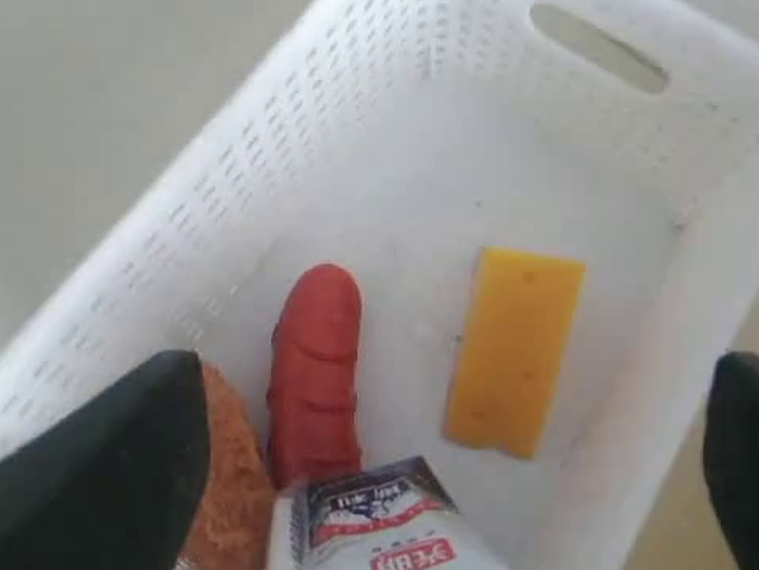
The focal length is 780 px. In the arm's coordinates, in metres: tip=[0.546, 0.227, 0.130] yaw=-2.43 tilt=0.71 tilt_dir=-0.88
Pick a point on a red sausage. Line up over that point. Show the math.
Red sausage: at (316, 372)
Spot straight below the gripper: (440, 447)
Error right in the picture ≈ -0.041 m
Error up in the picture ≈ 0.020 m
Picture right, in the arm's axes = (cos(yaw), sin(yaw)) = (cos(-2.43), sin(-2.43)) = (-0.757, -0.653)
Picture up, in the arm's axes = (-sin(yaw), cos(yaw)) = (0.653, -0.757)
Move = error right · picture right + error up · picture up = -0.041 · (-0.757, -0.653) + 0.020 · (0.653, -0.757) = (0.044, 0.012) m
New position = tip + move = (0.546, 0.227) + (0.044, 0.012) = (0.590, 0.239) m
Length of the move = √(0.044² + 0.012²) = 0.046 m
Already lined up (within 0.02 m)? 0.046 ≥ 0.02, so no
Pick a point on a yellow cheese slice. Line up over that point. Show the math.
Yellow cheese slice: at (514, 348)
Spot straight below the gripper: (440, 447)
Error right in the picture ≈ 0.022 m
Error up in the picture ≈ 0.029 m
Picture right, in the arm's axes = (cos(yaw), sin(yaw)) = (cos(-2.43), sin(-2.43)) = (-0.757, -0.653)
Picture up, in the arm's axes = (-sin(yaw), cos(yaw)) = (0.653, -0.757)
Move = error right · picture right + error up · picture up = 0.022 · (-0.757, -0.653) + 0.029 · (0.653, -0.757) = (0.002, -0.036) m
New position = tip + move = (0.546, 0.227) + (0.002, -0.036) = (0.548, 0.191) m
Length of the move = √(0.002² + (-0.036)²) = 0.036 m
Already lined up (within 0.02 m)? 0.036 ≥ 0.02, so no
